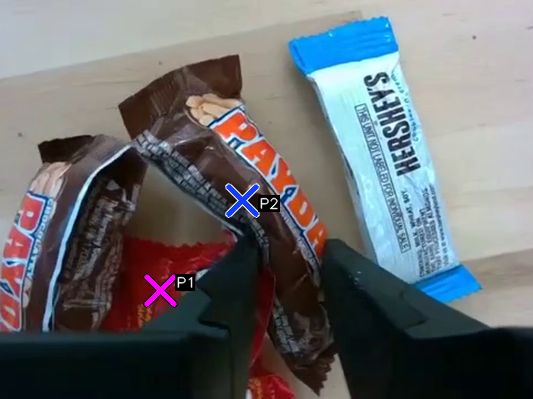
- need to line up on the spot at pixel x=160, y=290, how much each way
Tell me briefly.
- About 4 centimetres left and 1 centimetre down.
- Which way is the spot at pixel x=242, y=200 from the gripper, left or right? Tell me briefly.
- Should be left.
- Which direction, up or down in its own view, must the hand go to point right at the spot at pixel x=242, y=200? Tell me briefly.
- Up.
